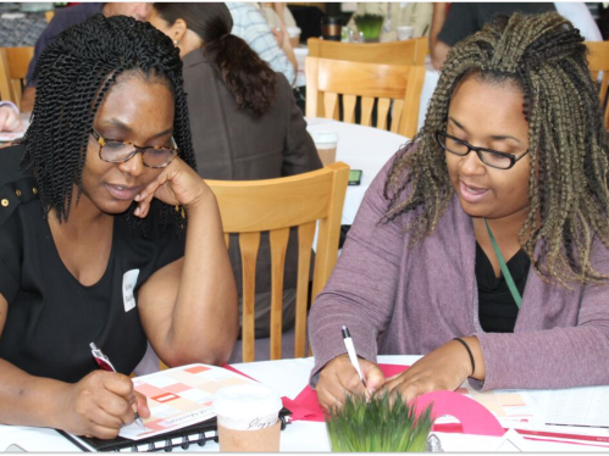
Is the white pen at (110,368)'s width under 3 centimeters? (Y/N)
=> Y
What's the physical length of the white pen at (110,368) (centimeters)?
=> 13.9 centimeters
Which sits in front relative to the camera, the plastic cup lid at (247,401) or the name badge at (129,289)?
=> the plastic cup lid
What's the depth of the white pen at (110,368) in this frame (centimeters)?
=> 175.4 centimeters
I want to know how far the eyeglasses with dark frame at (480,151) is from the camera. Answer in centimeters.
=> 197.6 centimeters
